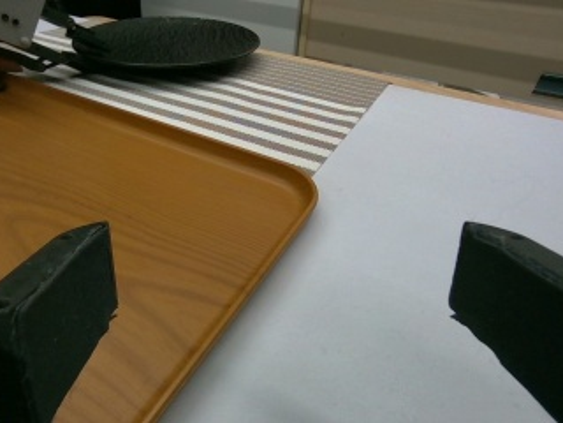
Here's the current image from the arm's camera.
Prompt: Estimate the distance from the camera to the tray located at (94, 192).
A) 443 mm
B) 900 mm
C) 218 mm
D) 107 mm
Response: C

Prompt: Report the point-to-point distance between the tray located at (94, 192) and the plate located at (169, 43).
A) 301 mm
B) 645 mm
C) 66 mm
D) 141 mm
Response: A

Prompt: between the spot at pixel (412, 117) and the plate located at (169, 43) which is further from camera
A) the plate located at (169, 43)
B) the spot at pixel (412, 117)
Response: A

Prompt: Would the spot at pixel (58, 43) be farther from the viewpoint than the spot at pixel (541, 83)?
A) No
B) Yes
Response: A

